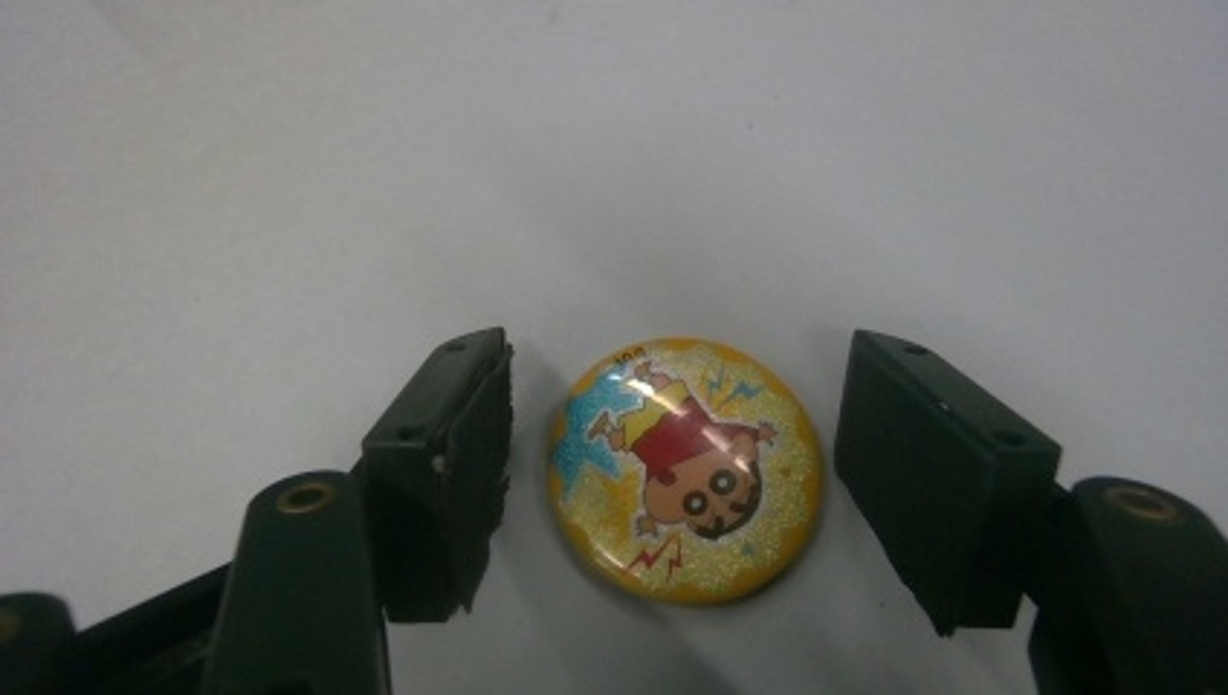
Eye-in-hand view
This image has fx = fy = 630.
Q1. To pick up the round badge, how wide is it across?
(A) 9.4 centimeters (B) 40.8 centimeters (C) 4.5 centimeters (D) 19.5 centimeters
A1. C

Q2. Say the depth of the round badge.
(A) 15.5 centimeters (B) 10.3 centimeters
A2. B

